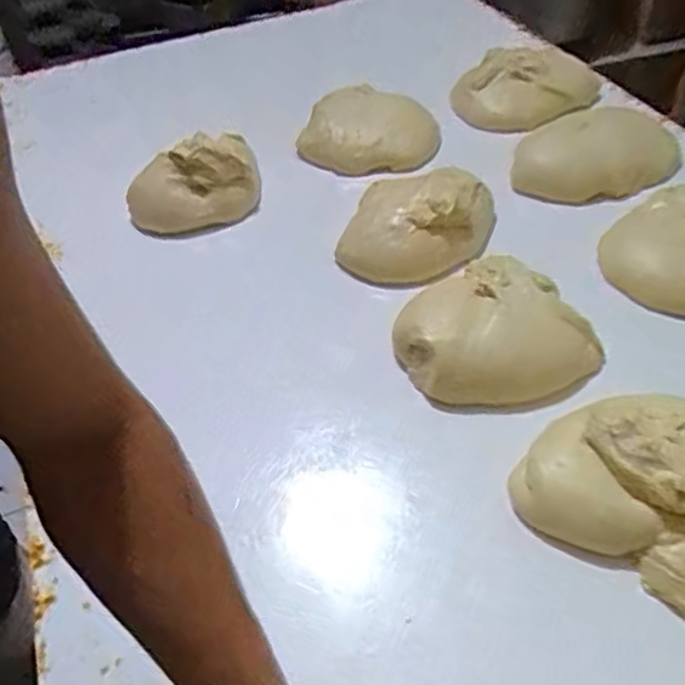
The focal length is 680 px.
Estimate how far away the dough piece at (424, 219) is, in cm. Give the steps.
Edge pixels: (336, 244), (494, 214)
True size ~ 21.0 cm
Size in the image = sqrt((494 - 336)**2 + (244 - 214)**2) = 161 px
Depth = focal length * true size / size in the image = 680 * 21.0 / 161 = 88.7 cm
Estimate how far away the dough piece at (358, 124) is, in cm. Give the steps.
Edge pixels: (297, 138), (440, 138)
True size ~ 22.6 cm
Size in the image = 440 - 297 = 143 px
Depth = focal length * true size / size in the image = 680 * 22.6 / 143 = 107.5 cm
